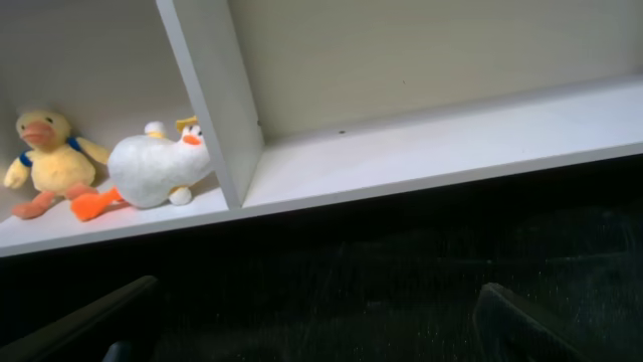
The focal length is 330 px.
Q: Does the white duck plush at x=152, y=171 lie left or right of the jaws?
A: Left
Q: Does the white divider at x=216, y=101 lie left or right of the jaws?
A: Left
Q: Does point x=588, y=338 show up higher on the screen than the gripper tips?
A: No
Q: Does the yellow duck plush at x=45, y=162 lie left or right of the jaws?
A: Left
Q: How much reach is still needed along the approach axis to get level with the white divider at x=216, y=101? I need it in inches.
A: 8.9 inches
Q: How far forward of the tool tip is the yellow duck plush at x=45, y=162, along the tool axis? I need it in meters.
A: 0.277 meters
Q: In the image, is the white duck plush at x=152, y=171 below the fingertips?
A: No
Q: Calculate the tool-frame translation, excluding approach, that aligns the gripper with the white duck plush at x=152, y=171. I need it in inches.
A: Left by 6.6 inches and down by 2.6 inches
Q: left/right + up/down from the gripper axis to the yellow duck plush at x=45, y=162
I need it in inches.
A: Left by 13.1 inches and down by 3.5 inches
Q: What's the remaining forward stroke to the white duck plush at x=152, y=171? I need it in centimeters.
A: 21.1 centimeters
